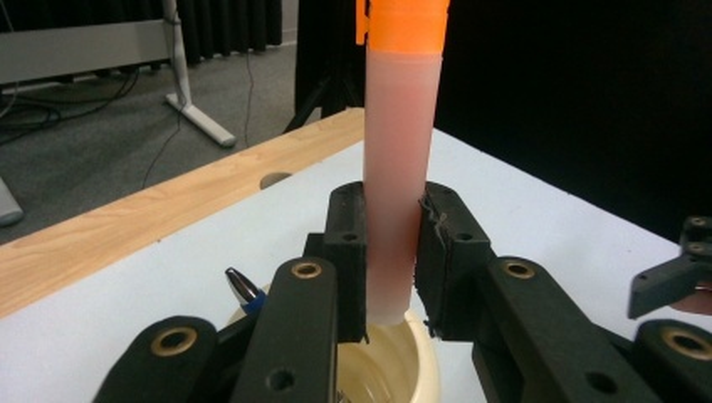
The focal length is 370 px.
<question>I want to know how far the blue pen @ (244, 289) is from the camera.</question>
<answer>About 15.4 cm.</answer>
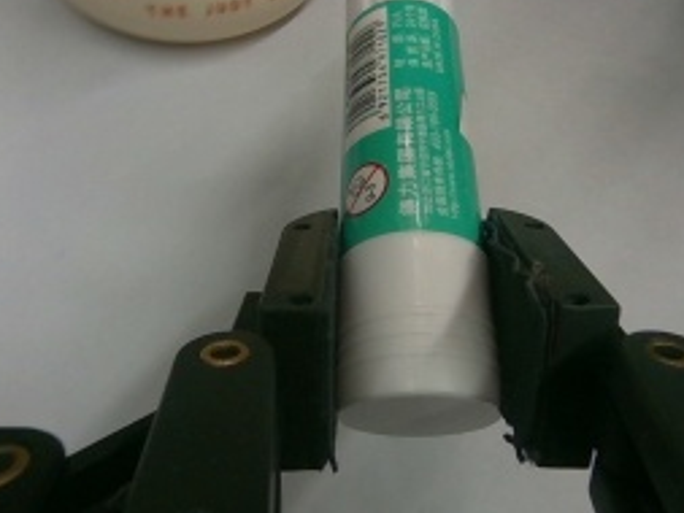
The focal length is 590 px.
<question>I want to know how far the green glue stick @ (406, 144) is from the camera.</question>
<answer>About 8.9 cm.</answer>
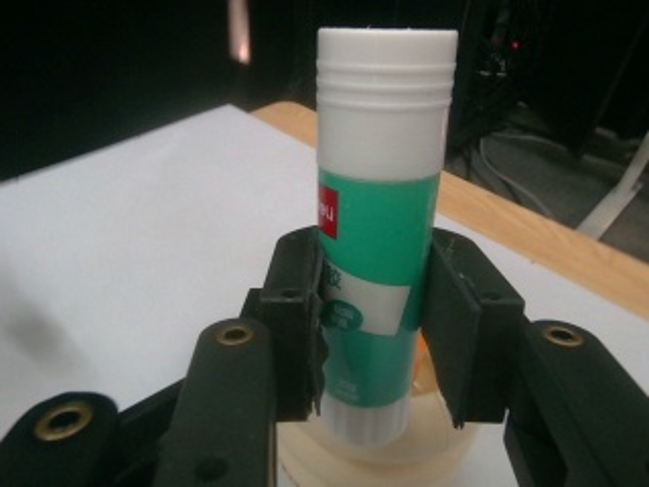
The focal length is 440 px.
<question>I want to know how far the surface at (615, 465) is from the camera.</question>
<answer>About 4.6 cm.</answer>
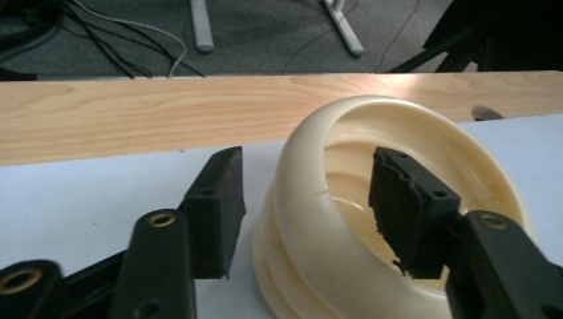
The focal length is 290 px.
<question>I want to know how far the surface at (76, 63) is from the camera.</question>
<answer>About 107.4 cm.</answer>
